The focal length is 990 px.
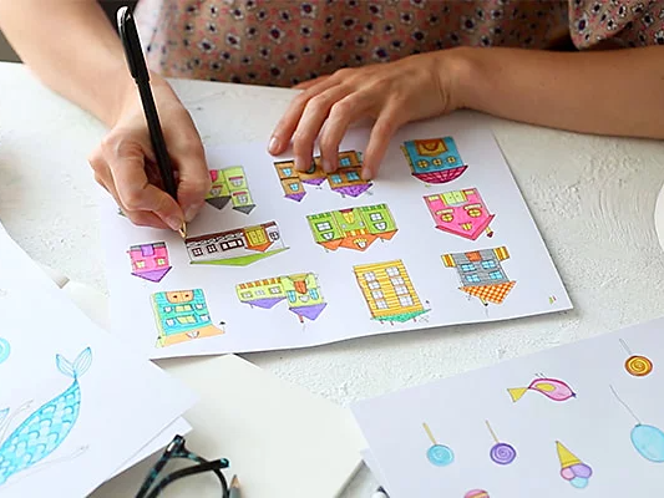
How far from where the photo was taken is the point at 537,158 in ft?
2.70

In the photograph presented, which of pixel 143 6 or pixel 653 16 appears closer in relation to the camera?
pixel 653 16

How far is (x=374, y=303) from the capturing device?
69 cm

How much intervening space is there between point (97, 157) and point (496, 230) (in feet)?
1.01

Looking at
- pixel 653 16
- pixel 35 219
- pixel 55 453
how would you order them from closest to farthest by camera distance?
1. pixel 55 453
2. pixel 35 219
3. pixel 653 16

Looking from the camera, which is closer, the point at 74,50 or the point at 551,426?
the point at 551,426

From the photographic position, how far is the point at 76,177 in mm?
780

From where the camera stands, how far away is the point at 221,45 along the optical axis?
1.00 meters

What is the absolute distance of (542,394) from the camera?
643mm

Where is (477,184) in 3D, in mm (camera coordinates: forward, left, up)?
(795, -117, 52)

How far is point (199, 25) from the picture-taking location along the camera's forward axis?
992mm

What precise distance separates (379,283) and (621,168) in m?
0.25

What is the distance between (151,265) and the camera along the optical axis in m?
0.72

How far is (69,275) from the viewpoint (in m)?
0.70

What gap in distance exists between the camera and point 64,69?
0.86 meters

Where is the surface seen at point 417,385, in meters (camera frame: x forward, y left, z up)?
(0.65, -0.06, -0.09)

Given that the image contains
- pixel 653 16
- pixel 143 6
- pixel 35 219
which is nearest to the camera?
pixel 35 219

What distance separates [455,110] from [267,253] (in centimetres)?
25

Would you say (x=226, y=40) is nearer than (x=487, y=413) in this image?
No

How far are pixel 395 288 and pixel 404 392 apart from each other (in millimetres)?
94

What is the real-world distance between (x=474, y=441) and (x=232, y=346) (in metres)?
0.17

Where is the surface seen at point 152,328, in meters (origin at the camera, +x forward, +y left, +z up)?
(0.67, 0.12, -0.05)

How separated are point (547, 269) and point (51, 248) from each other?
365 millimetres
